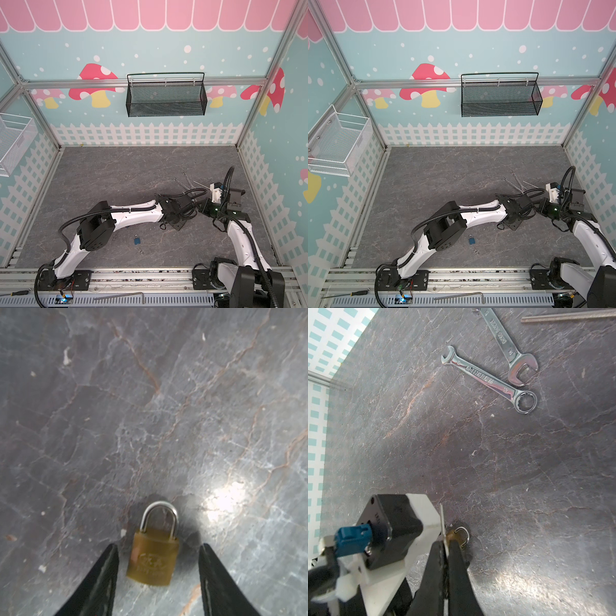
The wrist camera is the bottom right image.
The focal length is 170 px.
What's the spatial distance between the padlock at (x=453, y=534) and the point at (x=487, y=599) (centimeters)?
7.1 cm
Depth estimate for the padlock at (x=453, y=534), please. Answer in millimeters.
218 mm
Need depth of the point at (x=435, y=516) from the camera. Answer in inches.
4.8 in
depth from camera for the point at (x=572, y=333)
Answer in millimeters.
161 mm
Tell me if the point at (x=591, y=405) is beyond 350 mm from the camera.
no
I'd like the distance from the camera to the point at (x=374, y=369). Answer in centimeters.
41.3 cm
